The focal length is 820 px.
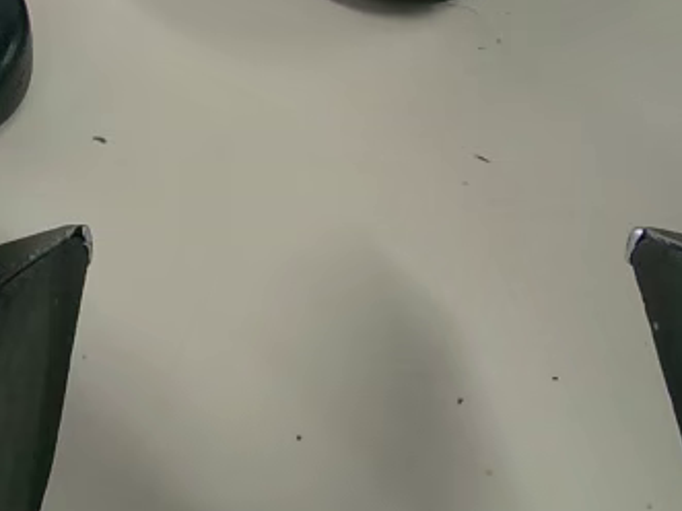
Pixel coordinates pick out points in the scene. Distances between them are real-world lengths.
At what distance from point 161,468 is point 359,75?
0.088 metres

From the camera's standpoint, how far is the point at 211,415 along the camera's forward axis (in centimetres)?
11.9

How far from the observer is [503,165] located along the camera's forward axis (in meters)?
0.161

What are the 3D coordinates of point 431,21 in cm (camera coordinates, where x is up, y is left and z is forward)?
(5.1, -2.0, 17.5)

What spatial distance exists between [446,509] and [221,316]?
45 mm

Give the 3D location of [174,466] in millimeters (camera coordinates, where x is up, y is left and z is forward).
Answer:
(-30, 23, 113)

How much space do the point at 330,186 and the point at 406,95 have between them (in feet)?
0.101

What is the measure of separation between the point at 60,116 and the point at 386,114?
6.2 cm

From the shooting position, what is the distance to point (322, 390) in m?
0.127

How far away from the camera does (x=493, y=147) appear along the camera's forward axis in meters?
0.163

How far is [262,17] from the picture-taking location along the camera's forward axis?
0.163 m

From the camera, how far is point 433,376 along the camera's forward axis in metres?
0.134

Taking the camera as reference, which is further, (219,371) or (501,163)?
(501,163)

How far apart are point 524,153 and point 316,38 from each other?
1.91 inches

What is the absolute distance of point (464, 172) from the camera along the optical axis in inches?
6.20

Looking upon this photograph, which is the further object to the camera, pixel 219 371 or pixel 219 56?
pixel 219 56

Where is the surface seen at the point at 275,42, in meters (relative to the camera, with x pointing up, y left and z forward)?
(0.043, 0.013, 0.161)

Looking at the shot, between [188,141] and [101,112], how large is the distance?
0.053ft

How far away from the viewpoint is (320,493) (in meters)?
0.118

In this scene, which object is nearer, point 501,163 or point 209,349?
point 209,349

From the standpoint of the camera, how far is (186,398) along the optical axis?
119 millimetres
